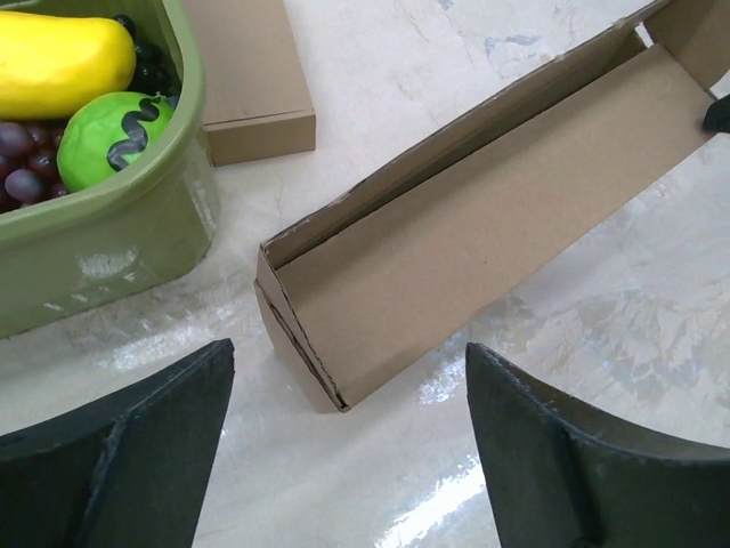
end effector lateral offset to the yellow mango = Left: 7.3 in
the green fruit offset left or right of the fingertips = Left: 5.1 in
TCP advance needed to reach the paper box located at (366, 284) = 1.5 in
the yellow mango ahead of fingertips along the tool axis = 8.0 in
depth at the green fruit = 9.4 in
